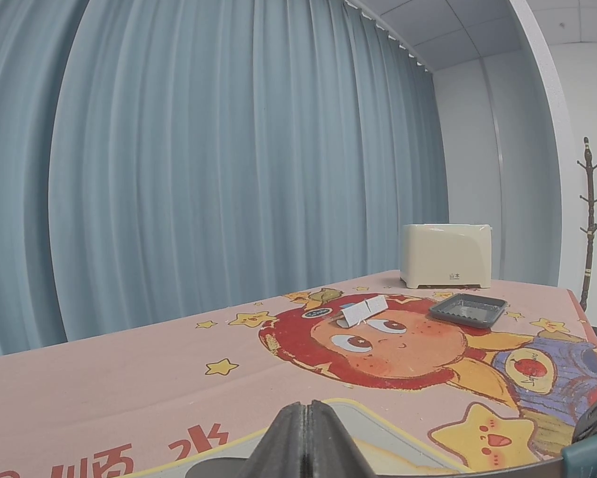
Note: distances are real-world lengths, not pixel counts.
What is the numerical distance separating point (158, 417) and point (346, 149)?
1567 mm

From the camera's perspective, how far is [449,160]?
2.520 m

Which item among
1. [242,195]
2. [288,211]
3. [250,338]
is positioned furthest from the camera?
[288,211]

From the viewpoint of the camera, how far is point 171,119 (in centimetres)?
88.9

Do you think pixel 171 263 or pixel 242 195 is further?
pixel 242 195

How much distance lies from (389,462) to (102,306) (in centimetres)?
93.6

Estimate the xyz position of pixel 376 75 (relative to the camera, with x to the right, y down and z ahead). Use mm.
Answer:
(611, -1337, 1785)

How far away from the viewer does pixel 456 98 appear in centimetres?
239.6

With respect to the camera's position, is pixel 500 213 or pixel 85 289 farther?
pixel 500 213

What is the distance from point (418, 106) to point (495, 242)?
1590 millimetres

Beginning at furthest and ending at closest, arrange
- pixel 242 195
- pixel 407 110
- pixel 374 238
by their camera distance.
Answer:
pixel 407 110 > pixel 374 238 > pixel 242 195

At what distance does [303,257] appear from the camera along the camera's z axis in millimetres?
1278

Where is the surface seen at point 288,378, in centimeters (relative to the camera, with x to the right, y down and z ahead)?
(-1.0, 13.6, 21.6)

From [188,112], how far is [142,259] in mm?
636

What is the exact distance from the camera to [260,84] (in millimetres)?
1131

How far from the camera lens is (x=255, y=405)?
0.174 m

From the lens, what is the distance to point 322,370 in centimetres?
22.6

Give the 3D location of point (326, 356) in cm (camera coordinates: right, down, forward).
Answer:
(3.2, 13.3, 25.8)

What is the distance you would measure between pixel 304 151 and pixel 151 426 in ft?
4.384

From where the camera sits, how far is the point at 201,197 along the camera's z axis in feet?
3.226

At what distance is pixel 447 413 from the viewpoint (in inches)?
5.55

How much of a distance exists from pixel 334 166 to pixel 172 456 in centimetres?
145.6

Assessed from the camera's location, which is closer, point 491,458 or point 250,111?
point 491,458
